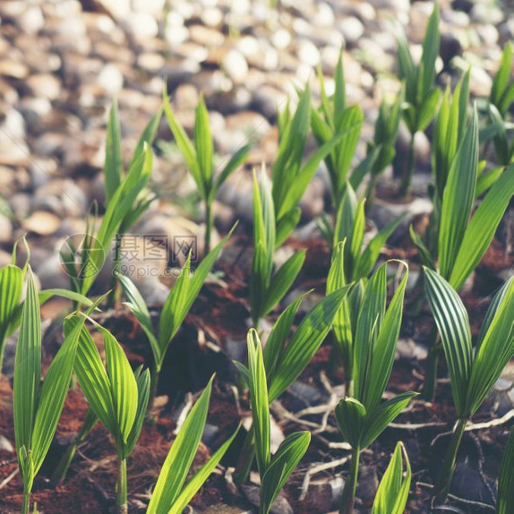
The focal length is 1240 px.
[request] Where along the depth axis is the narrow green leaf near column 452, row 335, counting from the camera in meters? Number only.
[reply] 2.09
[request] What is the distance between the camera and the spot at column 30, row 198 in meters? Number only.
[reply] 3.34
[request] is the camera less than 5 m away from the spot at column 429, row 392
True or false?
[reply] true
[request] how far away is the spot at column 81, row 274 from the camera in this shot
(Unit: meters) Number only.
[reply] 2.38
[request] What's the distance to the spot at column 284, row 217 from the camera position in meters? Number only.
[reply] 2.52
